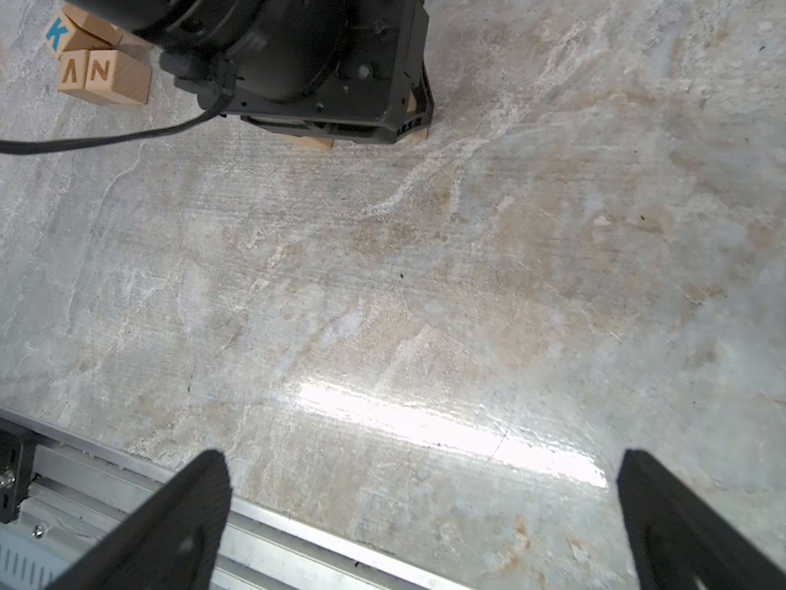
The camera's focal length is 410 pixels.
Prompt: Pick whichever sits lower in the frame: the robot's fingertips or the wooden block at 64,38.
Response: the robot's fingertips

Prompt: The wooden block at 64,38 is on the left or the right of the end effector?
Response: left

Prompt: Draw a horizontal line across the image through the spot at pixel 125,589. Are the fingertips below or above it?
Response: above

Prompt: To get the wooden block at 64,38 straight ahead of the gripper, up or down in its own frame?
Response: up

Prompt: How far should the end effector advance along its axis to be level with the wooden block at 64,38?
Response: about 11.8 inches

